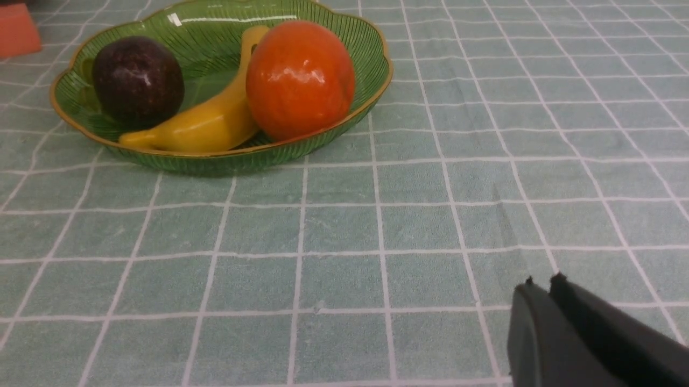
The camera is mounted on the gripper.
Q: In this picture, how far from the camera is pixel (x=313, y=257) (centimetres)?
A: ~28.0 cm
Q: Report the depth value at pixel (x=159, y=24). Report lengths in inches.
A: ~17.2 in
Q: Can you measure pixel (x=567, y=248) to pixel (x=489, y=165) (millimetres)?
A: ~82 mm
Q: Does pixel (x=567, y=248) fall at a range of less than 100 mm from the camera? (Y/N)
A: N
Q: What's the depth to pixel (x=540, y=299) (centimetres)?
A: ~10.0 cm
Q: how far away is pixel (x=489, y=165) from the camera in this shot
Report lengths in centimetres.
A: ~34.0 cm
